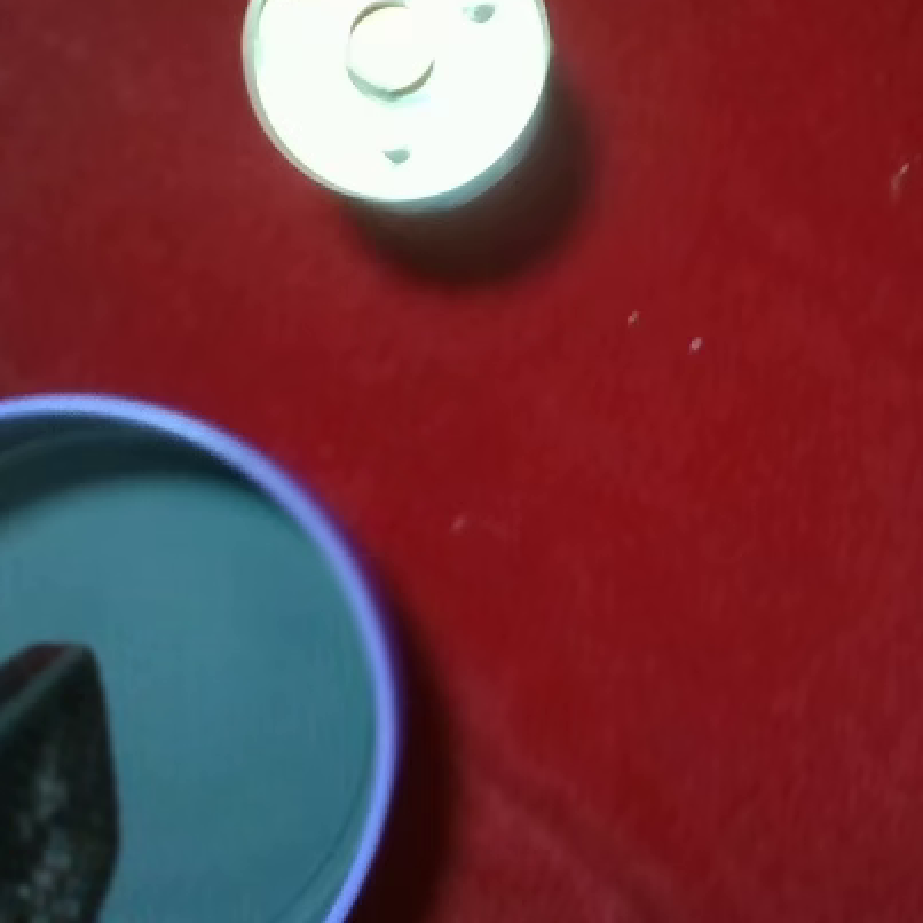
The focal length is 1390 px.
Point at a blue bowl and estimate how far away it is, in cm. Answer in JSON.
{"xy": [108, 523], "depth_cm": 33.7}
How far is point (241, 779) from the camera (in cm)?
33.3
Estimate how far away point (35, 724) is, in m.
0.095
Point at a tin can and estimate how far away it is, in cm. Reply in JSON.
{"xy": [395, 24], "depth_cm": 31.6}
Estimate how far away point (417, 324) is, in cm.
34.1
